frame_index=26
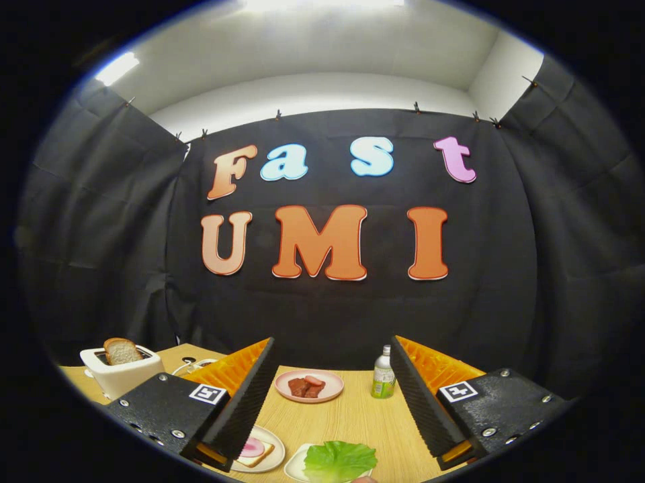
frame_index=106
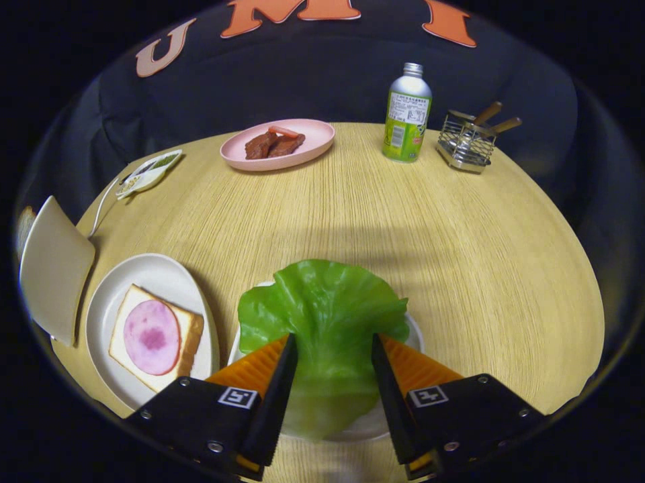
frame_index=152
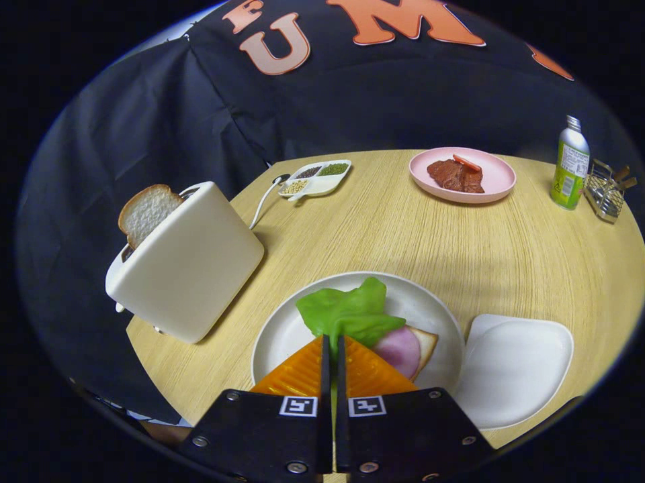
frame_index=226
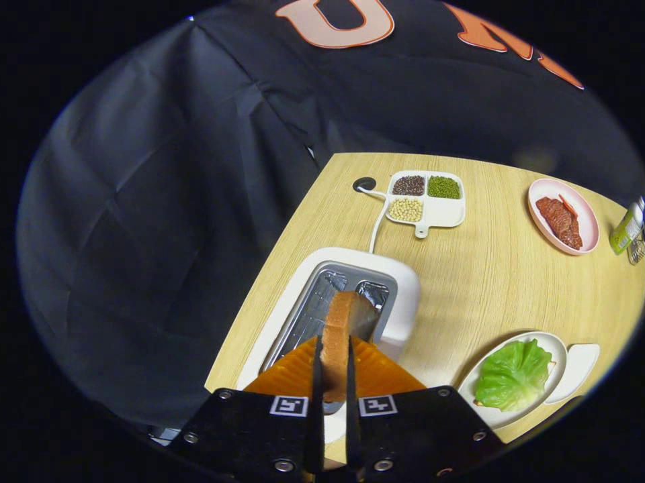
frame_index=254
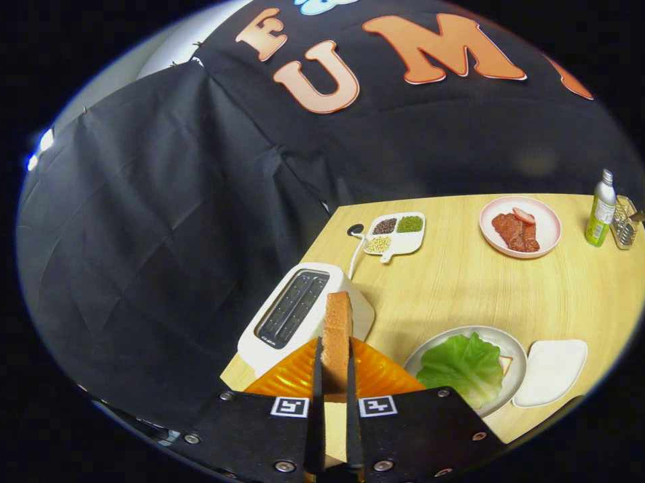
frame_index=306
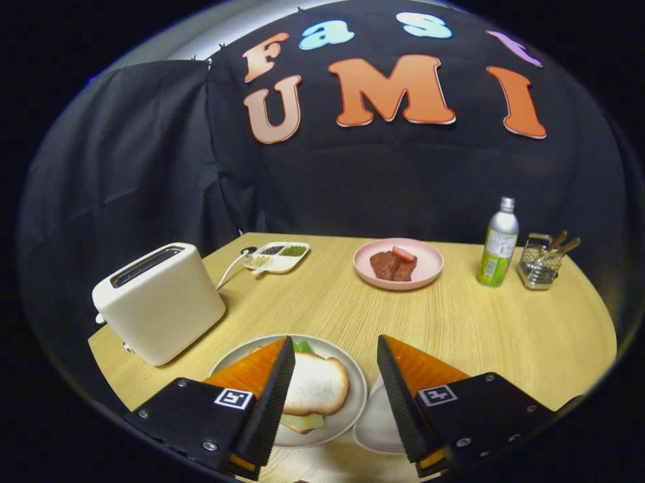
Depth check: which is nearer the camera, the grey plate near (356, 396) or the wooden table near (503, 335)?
The grey plate is closer.

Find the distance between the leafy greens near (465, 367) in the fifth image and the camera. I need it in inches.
The leafy greens near (465, 367) in the fifth image sits about 8.3 in away.

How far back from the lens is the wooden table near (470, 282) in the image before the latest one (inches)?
Roughly 13.7 in.

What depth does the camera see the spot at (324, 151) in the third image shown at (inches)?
31.5 in from the camera.

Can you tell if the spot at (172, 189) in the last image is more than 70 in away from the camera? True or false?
false

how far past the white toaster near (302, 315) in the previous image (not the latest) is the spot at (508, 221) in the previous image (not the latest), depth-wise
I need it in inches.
Just about 3.0 in.

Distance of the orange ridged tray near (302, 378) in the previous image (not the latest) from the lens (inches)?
3.4 in or so.

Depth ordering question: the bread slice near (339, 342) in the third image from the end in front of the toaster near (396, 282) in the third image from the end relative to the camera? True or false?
true

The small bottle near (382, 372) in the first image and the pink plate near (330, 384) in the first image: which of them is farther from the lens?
the pink plate

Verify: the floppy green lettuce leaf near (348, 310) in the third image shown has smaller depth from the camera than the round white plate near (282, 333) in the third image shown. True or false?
true

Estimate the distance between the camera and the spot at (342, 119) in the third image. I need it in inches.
The depth is 24.8 in.

